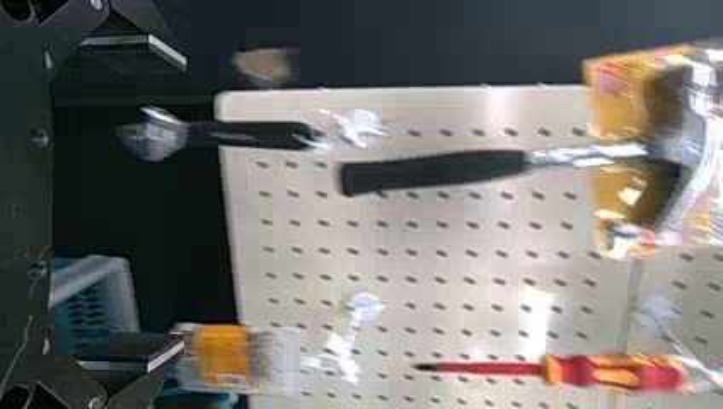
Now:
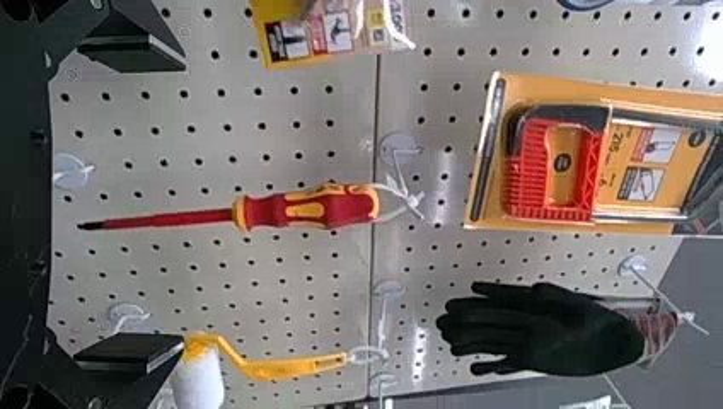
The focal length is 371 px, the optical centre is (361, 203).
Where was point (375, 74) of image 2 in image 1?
hidden
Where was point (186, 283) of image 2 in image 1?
out of view
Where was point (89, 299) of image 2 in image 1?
out of view
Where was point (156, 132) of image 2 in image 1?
[439, 280]
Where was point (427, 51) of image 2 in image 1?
hidden
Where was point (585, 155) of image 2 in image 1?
out of view
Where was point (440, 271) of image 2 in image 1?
out of view
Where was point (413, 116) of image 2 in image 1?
[671, 281]
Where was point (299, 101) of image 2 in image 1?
[565, 263]
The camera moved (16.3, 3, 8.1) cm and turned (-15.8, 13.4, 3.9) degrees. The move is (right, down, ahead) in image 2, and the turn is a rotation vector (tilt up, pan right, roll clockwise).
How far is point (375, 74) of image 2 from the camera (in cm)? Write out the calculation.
In image 1: hidden, so can't triangulate
Depth ~ 31.2 cm
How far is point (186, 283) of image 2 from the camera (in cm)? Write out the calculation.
In image 1: out of view, so can't triangulate
Depth ~ 38.7 cm
